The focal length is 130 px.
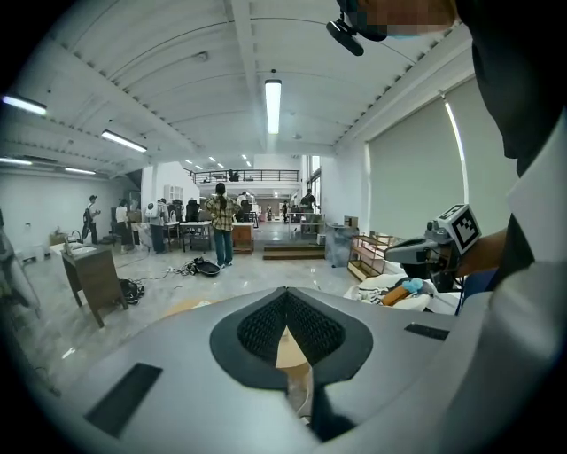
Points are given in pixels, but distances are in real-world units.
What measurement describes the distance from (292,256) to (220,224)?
1.737 metres

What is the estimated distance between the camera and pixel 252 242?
3.429 metres

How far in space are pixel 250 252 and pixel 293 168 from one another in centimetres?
345.6

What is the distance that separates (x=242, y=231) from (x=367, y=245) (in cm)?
287.4

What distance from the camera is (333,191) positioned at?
12.723 ft

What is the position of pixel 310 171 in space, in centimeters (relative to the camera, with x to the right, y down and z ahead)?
(105.0, -207.8, 507.4)

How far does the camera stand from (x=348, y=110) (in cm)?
185.4

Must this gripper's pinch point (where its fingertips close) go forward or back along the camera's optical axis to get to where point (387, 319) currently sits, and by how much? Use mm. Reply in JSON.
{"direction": "back", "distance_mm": 63}

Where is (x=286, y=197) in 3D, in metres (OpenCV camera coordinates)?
(0.097, -1.026, 5.117)

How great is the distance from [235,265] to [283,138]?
10.795 feet

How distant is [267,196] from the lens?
512.0cm

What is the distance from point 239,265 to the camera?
8.648 ft

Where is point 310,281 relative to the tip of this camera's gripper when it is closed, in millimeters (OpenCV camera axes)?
(424, 894, 1959)

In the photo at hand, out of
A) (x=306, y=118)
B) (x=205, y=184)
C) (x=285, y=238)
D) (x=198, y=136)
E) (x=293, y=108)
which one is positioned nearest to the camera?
(x=293, y=108)

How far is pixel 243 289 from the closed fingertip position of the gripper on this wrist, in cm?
201.5

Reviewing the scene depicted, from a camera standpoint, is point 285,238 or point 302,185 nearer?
point 285,238

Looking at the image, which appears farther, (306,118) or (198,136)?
(198,136)

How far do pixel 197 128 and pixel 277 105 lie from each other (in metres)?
1.979

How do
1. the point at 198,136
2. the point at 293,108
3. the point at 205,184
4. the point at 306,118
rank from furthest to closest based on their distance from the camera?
the point at 205,184
the point at 198,136
the point at 306,118
the point at 293,108

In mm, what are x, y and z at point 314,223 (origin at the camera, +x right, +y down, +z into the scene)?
(961, 5, 4103)

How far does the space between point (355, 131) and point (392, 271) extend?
2736 mm

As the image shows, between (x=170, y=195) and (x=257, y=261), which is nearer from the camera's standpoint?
(x=257, y=261)

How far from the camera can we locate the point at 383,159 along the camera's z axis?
200.1 cm

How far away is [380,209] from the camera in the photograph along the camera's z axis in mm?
2222

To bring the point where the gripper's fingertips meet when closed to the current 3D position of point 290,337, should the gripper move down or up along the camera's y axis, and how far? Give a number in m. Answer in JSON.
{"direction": "down", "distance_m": 0.573}

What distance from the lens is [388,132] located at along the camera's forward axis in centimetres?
171.0

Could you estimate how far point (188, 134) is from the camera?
2366 mm
